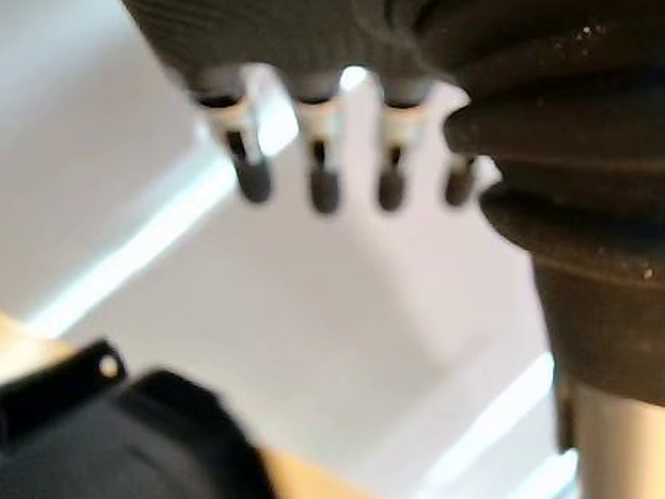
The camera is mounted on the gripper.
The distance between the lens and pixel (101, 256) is 530 millimetres.
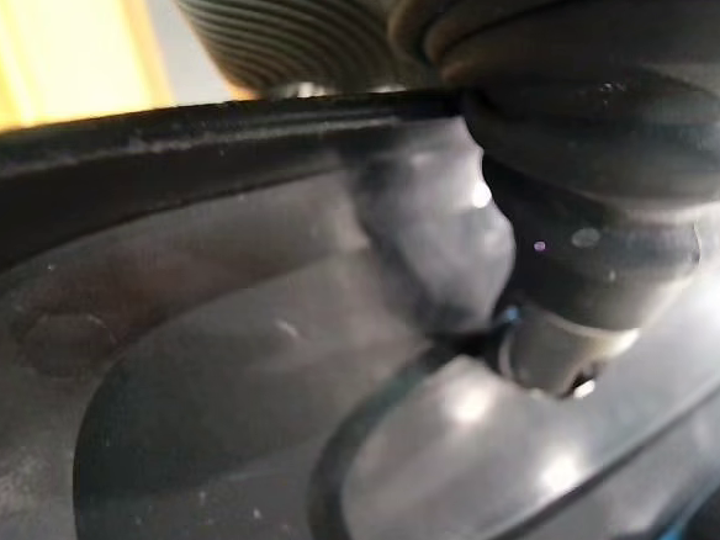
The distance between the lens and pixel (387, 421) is 92 millimetres.
